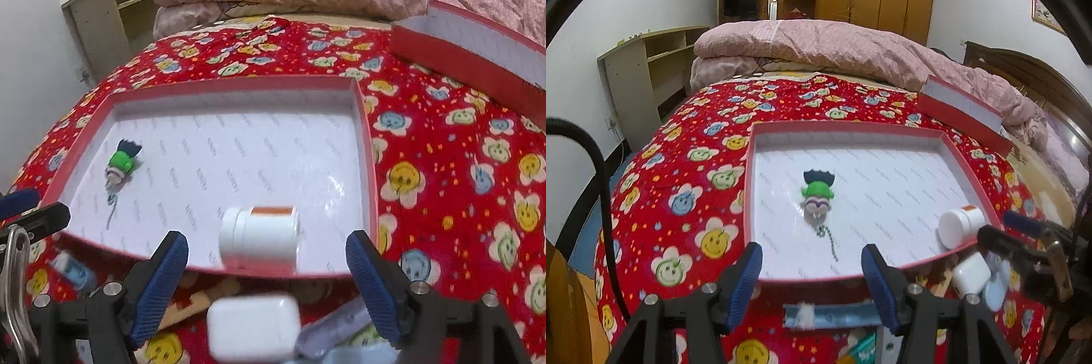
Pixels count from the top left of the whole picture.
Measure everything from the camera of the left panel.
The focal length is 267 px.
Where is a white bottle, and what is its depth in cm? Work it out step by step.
Location: (259, 237)
Edges: (218, 236), (298, 238)
Size in pixels = √((298 − 218)² + (238 − 236)²) = 80 px
Physical size ≈ 4.4 cm
Distance from the camera = focal length × physical size / size in pixels = 267 × 4.4 / 80 = 14.7 cm
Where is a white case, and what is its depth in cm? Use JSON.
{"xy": [253, 329], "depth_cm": 12.7}
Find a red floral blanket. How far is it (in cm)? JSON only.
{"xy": [485, 177], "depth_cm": 17.5}
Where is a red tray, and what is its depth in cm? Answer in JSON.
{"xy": [368, 151], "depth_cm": 18.1}
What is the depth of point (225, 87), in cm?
25.7
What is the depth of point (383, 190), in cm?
19.0
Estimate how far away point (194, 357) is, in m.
0.133
